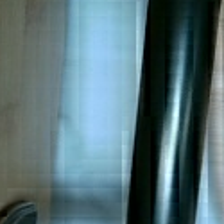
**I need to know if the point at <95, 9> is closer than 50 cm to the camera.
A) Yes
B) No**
A

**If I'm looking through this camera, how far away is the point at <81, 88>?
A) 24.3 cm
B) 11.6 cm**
A

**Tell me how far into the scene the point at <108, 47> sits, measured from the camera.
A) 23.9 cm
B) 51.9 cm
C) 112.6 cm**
A

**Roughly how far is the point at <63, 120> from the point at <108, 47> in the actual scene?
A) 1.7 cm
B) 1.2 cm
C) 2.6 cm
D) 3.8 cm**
D

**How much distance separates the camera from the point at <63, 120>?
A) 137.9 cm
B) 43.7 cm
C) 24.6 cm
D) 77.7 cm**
C

